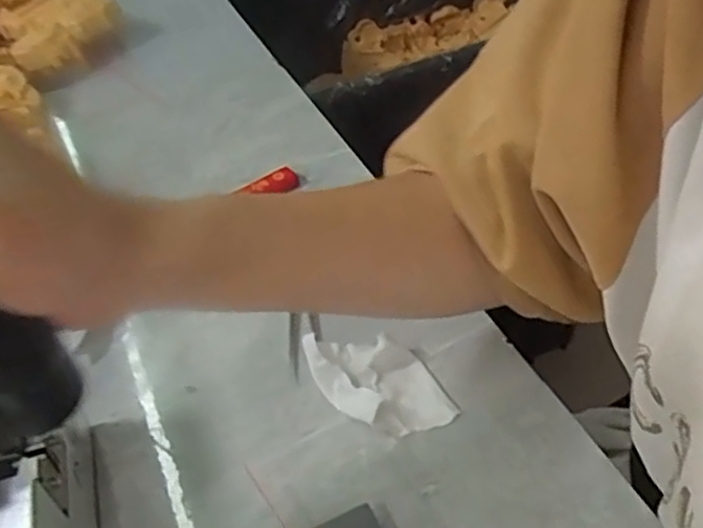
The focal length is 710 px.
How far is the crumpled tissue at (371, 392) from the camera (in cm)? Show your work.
Edge pixels: (303, 336), (450, 423)
True size ≈ 9.0 cm
Apparent size = √((450 − 303)² + (423 − 336)²) = 171 px
Depth = focal length × true size / apparent size = 710 × 9.0 / 171 = 37.4 cm
